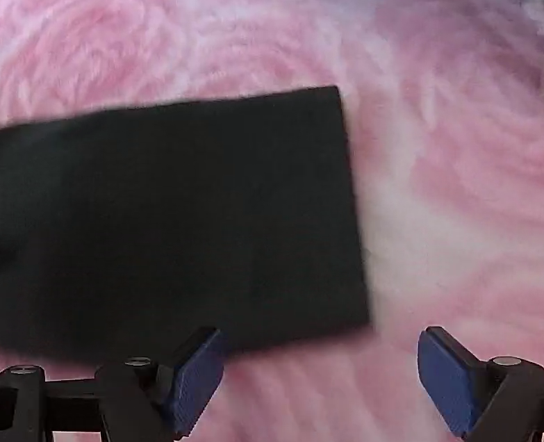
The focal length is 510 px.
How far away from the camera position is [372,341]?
0.631 ft

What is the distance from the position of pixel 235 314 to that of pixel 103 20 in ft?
0.700

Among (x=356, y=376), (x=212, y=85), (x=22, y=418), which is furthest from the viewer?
(x=212, y=85)

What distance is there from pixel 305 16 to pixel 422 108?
0.090 meters

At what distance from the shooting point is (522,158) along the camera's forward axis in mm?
218

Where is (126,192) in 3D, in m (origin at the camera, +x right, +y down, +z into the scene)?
(-0.063, -0.012, 0.217)

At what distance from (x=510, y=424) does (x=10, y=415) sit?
8.4 centimetres

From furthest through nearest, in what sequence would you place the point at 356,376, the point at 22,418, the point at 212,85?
the point at 212,85, the point at 356,376, the point at 22,418

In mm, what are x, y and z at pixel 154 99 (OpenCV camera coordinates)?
(-62, -63, 260)

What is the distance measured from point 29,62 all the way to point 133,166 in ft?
0.464

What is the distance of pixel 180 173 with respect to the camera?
0.730 feet

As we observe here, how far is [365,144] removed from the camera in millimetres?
231

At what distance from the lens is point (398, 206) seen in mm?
217

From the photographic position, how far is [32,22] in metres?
0.315

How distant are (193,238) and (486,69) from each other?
0.167 metres

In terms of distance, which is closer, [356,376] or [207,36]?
[356,376]

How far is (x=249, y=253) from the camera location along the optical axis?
206 mm

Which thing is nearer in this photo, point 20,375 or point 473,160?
point 20,375

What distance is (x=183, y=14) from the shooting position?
0.947 ft

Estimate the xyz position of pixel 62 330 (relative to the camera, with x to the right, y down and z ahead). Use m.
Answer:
(-0.076, 0.040, 0.174)

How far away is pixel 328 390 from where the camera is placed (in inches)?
7.28

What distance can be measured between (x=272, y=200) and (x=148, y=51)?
129 millimetres
